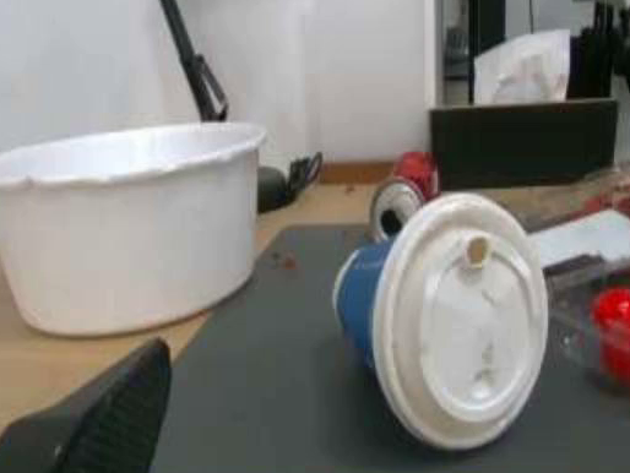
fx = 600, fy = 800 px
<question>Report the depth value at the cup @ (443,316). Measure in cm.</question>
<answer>Roughly 26.0 centimeters.</answer>
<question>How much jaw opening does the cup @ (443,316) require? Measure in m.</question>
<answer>About 0.086 meters.</answer>
